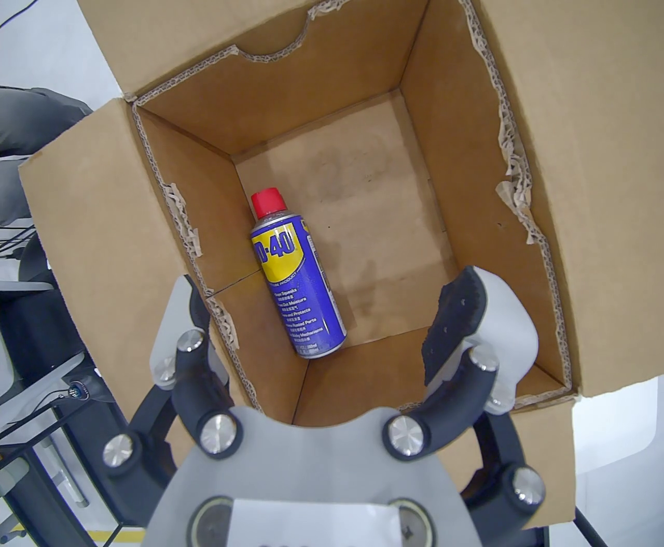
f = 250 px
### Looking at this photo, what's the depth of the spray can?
261 mm

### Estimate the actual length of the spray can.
192 mm

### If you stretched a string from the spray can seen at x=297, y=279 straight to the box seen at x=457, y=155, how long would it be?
189 mm

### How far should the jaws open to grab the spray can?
61 mm

